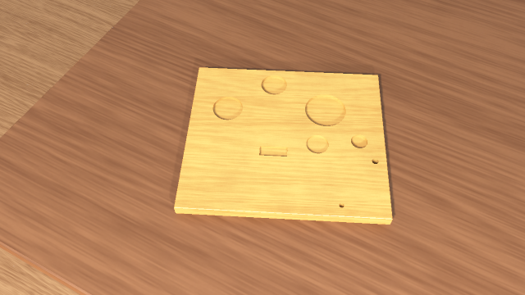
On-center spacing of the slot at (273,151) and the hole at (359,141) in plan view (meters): 0.093
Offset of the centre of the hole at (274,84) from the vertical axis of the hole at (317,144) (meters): 0.096
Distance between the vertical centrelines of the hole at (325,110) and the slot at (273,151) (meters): 0.081
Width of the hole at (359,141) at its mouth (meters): 0.018
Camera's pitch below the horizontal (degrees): 56
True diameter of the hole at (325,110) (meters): 0.046
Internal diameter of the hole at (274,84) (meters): 0.030
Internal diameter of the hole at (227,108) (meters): 0.034
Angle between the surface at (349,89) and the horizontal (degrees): 0
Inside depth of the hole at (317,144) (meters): 0.004
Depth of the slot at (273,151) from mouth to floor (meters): 0.003
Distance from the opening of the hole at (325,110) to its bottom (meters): 0.005
